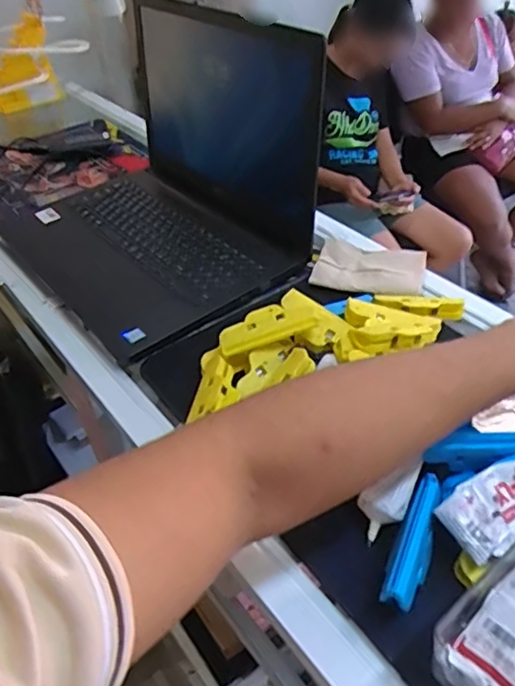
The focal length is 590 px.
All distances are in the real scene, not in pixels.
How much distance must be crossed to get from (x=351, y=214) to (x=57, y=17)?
3.018 ft

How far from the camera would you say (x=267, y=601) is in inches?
16.89

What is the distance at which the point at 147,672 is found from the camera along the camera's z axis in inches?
54.27

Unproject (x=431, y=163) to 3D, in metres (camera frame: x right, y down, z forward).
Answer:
(0.601, -0.622, 2.009)

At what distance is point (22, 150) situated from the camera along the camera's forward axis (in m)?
0.962

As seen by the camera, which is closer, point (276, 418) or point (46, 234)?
point (276, 418)

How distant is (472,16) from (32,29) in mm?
1322

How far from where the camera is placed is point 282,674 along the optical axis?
842mm

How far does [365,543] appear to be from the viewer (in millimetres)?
445

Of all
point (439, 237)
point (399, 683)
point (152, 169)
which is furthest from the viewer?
point (439, 237)

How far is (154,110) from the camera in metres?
0.887

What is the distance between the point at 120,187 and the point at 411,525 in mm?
667

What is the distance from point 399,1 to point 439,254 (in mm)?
740

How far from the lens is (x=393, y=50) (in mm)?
1683

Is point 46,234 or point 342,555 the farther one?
point 46,234

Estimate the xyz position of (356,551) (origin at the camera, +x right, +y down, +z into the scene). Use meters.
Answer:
(0.074, 0.157, 0.442)

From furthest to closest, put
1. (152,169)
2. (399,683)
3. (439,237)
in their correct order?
1. (439,237)
2. (152,169)
3. (399,683)

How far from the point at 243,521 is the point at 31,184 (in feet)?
2.463

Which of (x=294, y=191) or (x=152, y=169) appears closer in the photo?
(x=294, y=191)

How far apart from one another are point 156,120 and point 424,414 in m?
0.705

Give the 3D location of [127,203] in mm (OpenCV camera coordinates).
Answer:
(-190, -205, 867)

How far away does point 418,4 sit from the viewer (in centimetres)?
209.3

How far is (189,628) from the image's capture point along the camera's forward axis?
111.5 cm
